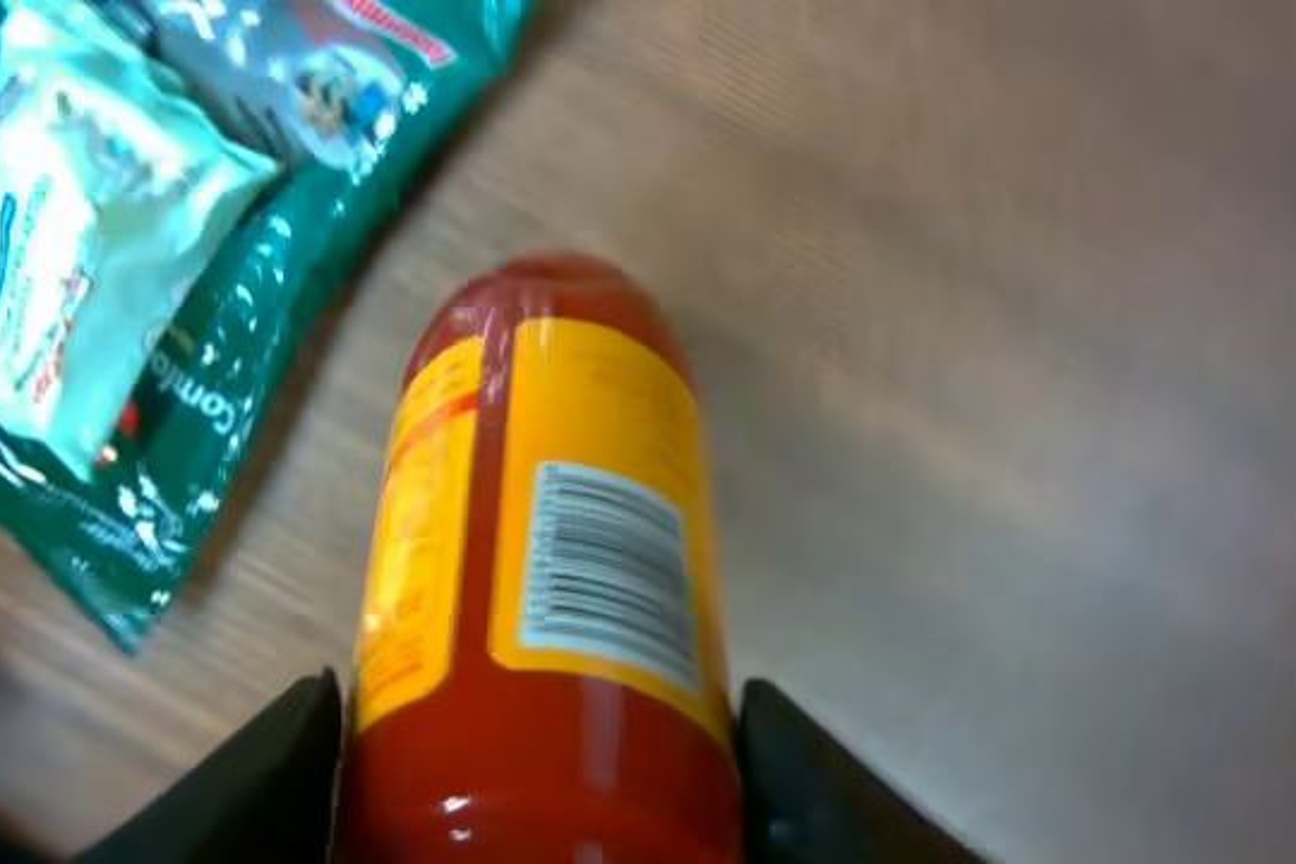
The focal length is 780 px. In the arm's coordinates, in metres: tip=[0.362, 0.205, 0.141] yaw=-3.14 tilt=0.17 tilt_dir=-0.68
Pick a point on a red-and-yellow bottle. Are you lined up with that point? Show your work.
Red-and-yellow bottle: at (546, 553)
Where the gripper would land: (606, 386)
Offset right in the picture ≈ 0.001 m
Offset up in the picture ≈ 0.023 m, after correcting for the viewing angle (in raw pixels, the point is below the landing spot)
Picture right, in the arm's axes = (cos(yaw), sin(yaw)) = (cos(-3.14), sin(-3.14)) = (-1.000, -0.002)
Picture up, in the arm's axes = (-sin(yaw), cos(yaw)) = (0.002, -1.000)
Move = offset right × picture right + offset up × picture up = 0.001 × (-1.000, -0.002) + 0.023 × (0.002, -1.000) = (-0.001, -0.023) m
Target = tip + move = (0.362, 0.205) + (-0.001, -0.023) = (0.361, 0.182) m
Distance to move = √((-0.001)² + (-0.023)²) = 0.023 m
Lined up (within 0.02 m)? 0.023 ≥ 0.02, so no
